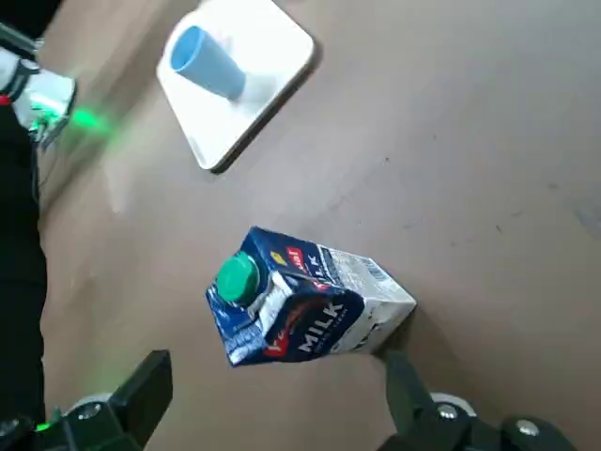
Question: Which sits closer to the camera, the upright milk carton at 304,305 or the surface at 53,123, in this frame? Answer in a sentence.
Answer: It's the upright milk carton at 304,305.

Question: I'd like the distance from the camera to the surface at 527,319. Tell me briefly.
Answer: Approximately 305 mm.

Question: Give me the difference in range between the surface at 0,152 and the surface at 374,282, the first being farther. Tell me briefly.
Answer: About 713 mm further away.

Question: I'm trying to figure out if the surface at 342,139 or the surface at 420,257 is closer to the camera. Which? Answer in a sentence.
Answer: The surface at 420,257 sits closer.

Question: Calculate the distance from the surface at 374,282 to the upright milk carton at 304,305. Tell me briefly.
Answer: Estimated: 116 mm.

